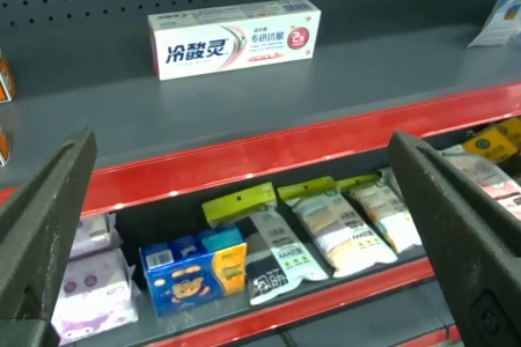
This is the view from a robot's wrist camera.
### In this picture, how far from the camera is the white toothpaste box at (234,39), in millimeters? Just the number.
416

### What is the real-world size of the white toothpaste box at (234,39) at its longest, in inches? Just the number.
7.6

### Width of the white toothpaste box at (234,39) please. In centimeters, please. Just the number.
7.0

